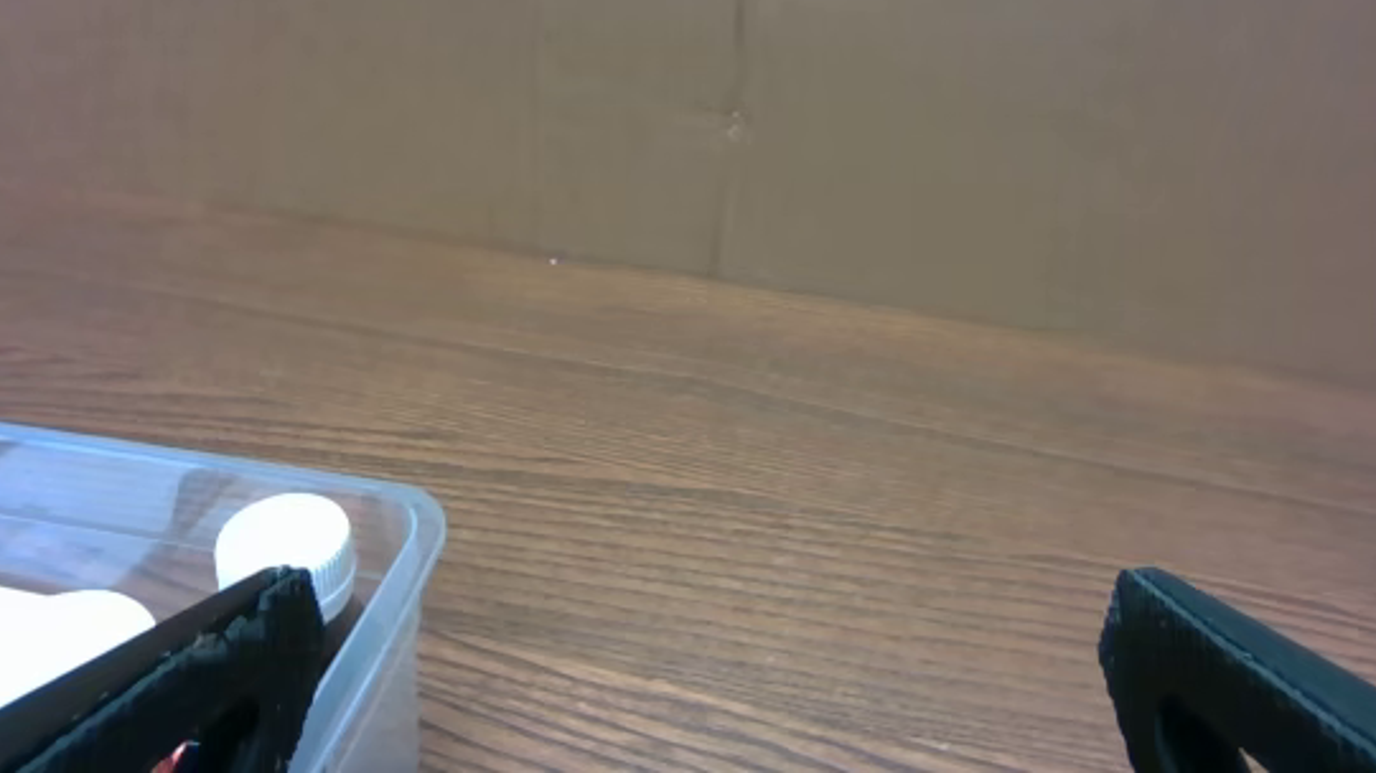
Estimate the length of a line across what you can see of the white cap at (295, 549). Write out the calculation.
Real size ≈ 3.2 cm
Endpoints: (226, 527), (354, 569)
Size in the image = sqrt((354 - 226)^2 + (569 - 527)^2) = 135 px
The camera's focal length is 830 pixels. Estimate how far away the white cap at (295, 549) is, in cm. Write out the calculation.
Distance from the camera = focal length * real size / size in the image = 830 * 3.2 / 135 = 19.7 cm
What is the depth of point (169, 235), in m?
0.648
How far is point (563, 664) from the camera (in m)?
0.312
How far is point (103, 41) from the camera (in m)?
0.670
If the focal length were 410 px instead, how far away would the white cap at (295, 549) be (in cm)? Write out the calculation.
Distance from the camera = focal length * real size / size in the image = 410 * 3.2 / 135 = 9.7 cm
